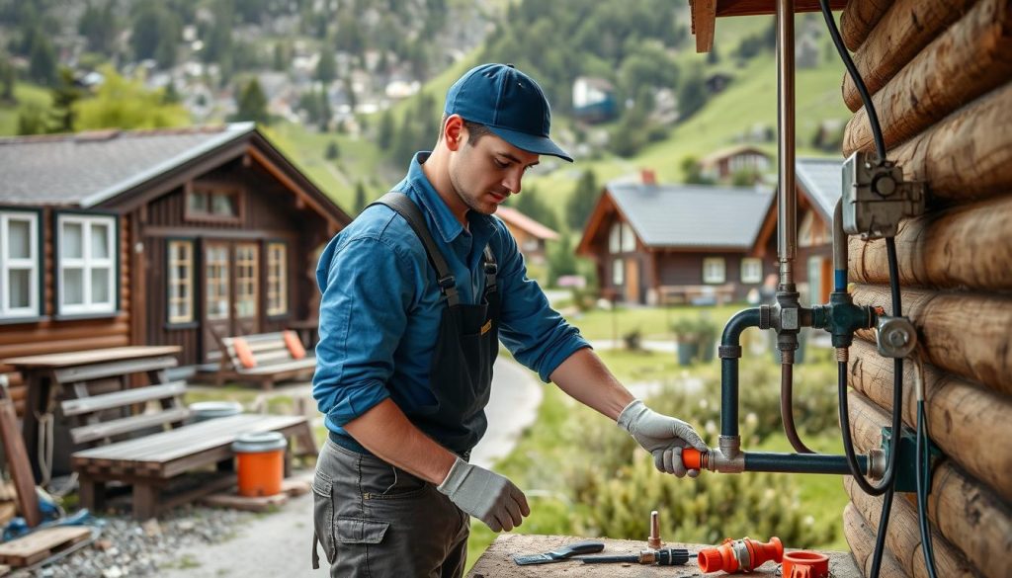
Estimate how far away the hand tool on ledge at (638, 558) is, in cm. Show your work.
Opposite edges: (581, 557), (691, 556)
Physical span: about 31.3 cm
Span in the image = sqrt((691 - 581)^2 + (557 - 556)^2) = 110 px
Focal length: about 920 px
Distance from the camera = focal length * physical span / span in the image = 920 * 31.3 / 110 = 261.8 cm
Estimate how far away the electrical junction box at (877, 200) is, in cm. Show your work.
Opposite edges: (873, 154), (873, 239)
Physical span: about 17.2 cm
Span in the image = 239 - 154 = 85 px
Distance from the camera = focal length * physical span / span in the image = 920 * 17.2 / 85 = 186.2 cm
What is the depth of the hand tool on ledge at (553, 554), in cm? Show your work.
Opposite edges: (514, 563), (604, 544)
Physical span: about 26.9 cm
Span in the image = sqrt((604 - 514)^2 + (563 - 544)^2) = 92 px
Distance from the camera = focal length * physical span / span in the image = 920 * 26.9 / 92 = 269.0 cm
